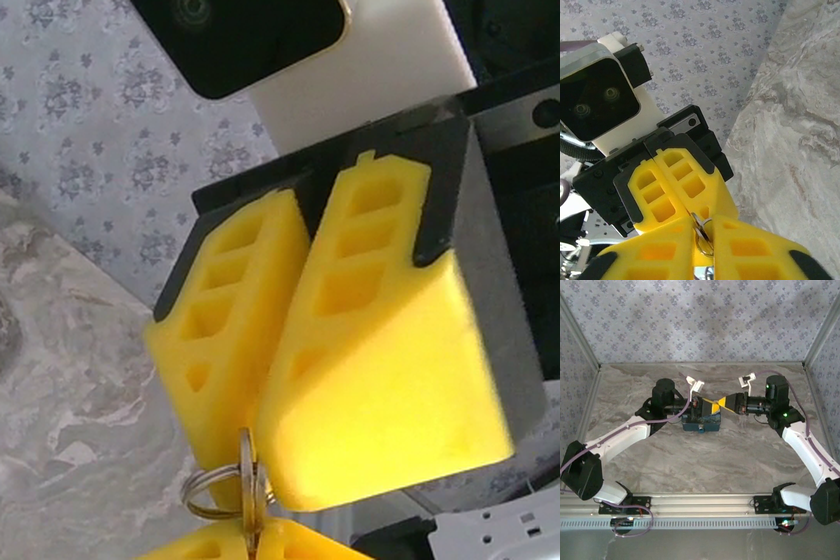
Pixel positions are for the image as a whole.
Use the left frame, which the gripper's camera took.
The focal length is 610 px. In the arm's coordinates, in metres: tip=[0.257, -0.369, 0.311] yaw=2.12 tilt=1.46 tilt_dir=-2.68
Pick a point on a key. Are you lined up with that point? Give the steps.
Key: at (247, 502)
Where the gripper would land if lowered straight down: (250, 557)
Offset right in the picture ≈ -0.010 m
Offset up in the picture ≈ -0.002 m
Picture right, in the arm's axes = (cos(yaw), sin(yaw)) = (cos(2.12), sin(2.12)) = (-0.522, 0.853)
Picture up, in the arm's axes = (-sin(yaw), cos(yaw)) = (-0.853, -0.522)
Move = offset right × picture right + offset up × picture up = -0.010 × (-0.522, 0.853) + (-0.002) × (-0.853, -0.522) = (0.007, -0.007) m
Goal = tip + move = (0.257, -0.369) + (0.007, -0.007) = (0.264, -0.376) m
Length of the move = √(0.007² + (-0.007)²) = 0.010 m
Lined up (within 0.02 m)? 0.010 < 0.02, so yes
